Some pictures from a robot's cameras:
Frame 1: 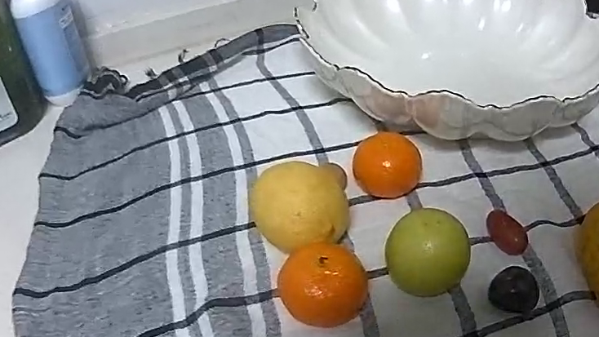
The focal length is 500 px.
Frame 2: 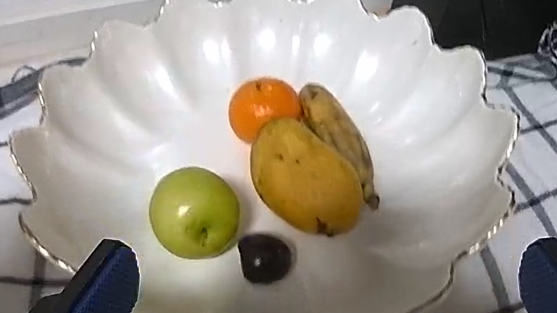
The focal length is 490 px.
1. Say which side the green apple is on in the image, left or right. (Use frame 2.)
Left.
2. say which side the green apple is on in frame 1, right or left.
Right.
